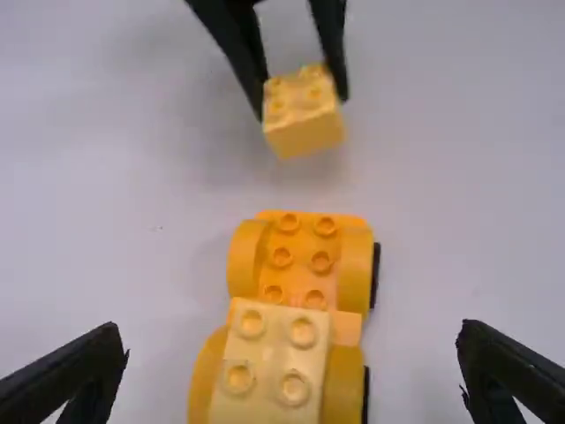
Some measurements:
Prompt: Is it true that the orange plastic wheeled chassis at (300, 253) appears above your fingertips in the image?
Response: Yes.

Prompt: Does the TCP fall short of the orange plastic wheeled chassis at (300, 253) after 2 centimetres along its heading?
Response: Yes.

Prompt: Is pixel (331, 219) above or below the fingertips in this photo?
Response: Above.

